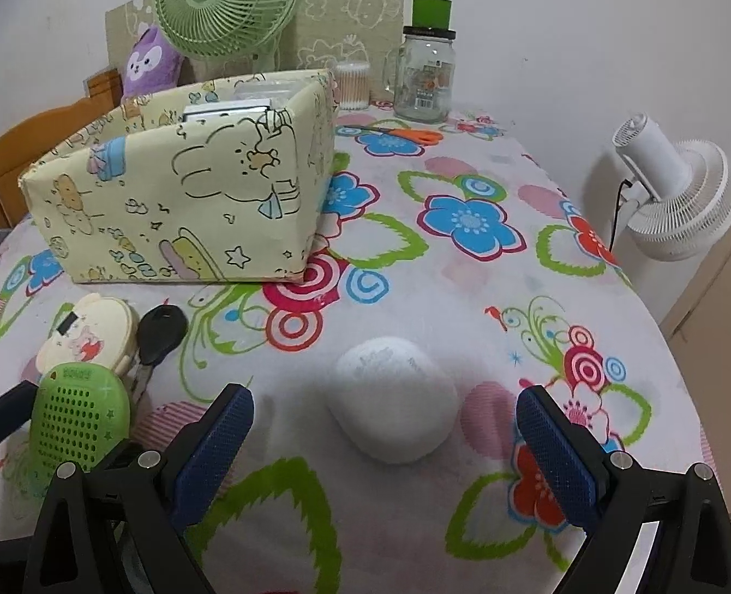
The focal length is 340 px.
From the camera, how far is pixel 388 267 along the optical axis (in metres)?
0.20

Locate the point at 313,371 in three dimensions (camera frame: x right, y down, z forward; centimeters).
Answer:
(-2.4, 3.4, 15.0)

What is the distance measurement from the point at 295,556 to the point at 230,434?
5.2 centimetres

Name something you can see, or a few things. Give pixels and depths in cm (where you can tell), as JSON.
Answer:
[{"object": "white oval case", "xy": [395, 406], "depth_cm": 11.8}, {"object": "white fan", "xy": [676, 193]}]

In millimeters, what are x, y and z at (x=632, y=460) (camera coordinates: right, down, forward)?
(67, 42, 58)

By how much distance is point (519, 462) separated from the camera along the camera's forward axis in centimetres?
11.7

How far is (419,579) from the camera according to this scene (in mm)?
87

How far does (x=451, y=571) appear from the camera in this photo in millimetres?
88

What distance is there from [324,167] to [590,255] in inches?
8.25

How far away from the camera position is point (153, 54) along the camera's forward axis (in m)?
0.37

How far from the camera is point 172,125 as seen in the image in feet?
0.38

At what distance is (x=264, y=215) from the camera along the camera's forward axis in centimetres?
15.1

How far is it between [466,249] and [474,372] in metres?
0.10

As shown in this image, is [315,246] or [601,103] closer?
[315,246]

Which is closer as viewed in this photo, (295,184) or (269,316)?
(295,184)

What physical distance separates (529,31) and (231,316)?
2.096 feet

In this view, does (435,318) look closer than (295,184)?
No

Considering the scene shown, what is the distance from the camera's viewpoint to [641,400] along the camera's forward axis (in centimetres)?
13.0
